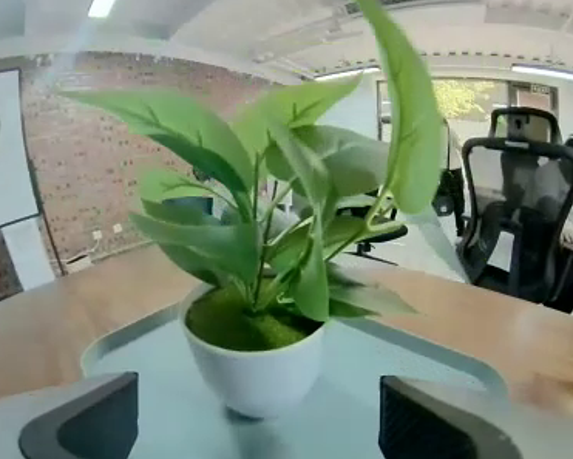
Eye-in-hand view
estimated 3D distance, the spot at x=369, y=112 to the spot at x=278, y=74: 201 centimeters.
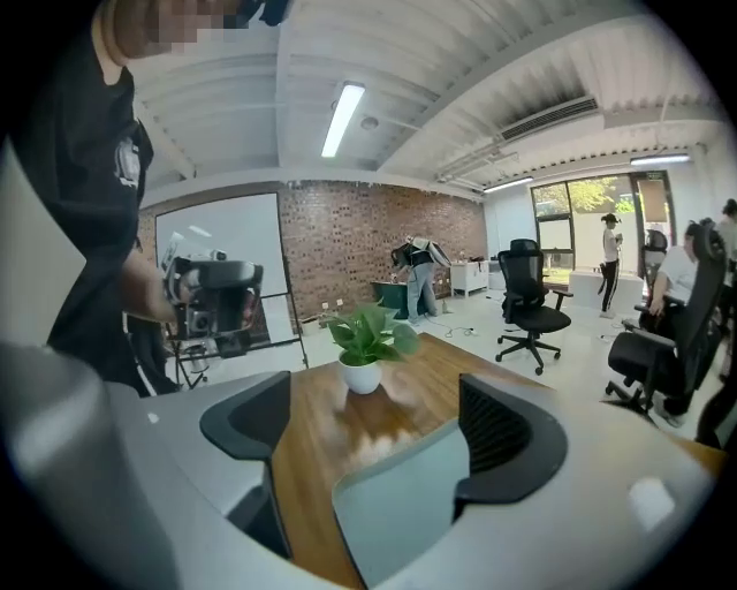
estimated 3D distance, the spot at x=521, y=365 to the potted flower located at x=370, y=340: 171 centimeters.
